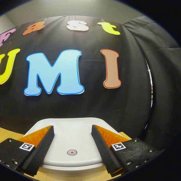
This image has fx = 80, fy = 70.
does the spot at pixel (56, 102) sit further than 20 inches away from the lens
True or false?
false
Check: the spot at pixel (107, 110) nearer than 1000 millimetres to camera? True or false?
true
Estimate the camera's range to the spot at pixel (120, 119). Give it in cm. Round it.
57
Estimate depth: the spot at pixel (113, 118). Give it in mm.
548
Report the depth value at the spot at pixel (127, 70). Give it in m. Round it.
0.56
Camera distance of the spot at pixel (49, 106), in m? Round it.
0.39
